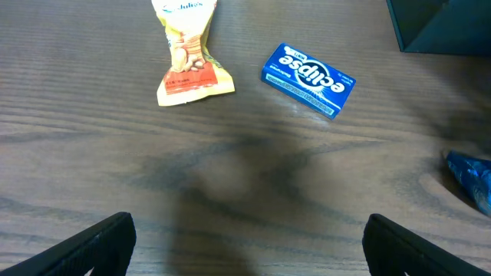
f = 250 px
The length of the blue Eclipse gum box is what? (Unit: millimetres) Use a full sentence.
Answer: At its longest, the blue Eclipse gum box measures roughly 75 millimetres.
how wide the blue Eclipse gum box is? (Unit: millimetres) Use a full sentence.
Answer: The blue Eclipse gum box is roughly 38 millimetres across.
